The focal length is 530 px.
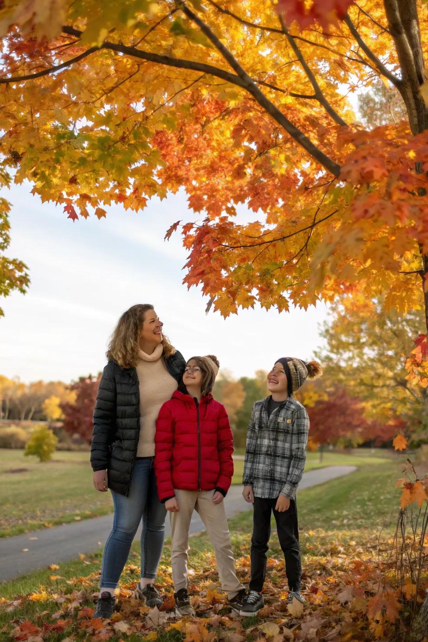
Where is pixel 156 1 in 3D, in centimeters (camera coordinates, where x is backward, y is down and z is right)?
(-288, -173, -31)

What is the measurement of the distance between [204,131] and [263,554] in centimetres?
379

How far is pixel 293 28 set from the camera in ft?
14.7

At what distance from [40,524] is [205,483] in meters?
7.04

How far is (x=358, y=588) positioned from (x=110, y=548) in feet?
5.85

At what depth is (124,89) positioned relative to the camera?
13.0ft

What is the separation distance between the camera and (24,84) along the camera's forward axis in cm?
407

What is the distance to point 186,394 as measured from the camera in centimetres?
408

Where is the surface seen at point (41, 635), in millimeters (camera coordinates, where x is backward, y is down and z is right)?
(-3565, 2087, -1145)

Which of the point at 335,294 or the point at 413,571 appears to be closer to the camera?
the point at 413,571

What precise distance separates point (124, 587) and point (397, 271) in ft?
12.1

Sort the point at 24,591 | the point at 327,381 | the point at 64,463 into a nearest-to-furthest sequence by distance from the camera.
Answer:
the point at 24,591 < the point at 327,381 < the point at 64,463

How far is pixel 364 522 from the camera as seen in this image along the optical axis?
33.7 feet

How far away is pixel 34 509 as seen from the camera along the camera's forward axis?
38.8ft

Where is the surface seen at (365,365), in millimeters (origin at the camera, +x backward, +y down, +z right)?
(-18276, 1543, 5184)

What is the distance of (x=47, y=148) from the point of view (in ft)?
14.1

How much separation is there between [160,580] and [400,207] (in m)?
4.21

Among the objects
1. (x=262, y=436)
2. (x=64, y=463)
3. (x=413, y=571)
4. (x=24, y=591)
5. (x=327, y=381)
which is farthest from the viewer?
(x=64, y=463)

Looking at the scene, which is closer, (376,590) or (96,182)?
(376,590)

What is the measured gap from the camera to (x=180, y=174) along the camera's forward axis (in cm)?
566

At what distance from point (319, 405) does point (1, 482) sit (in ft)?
59.8

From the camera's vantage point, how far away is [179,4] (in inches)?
115

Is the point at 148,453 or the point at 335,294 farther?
the point at 335,294
